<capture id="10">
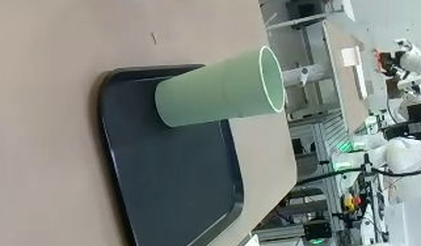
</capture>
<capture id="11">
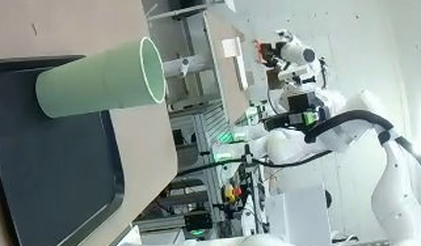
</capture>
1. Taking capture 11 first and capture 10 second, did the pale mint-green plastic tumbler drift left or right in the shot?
right
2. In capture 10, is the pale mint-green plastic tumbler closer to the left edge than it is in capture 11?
no
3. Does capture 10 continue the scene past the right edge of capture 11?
no
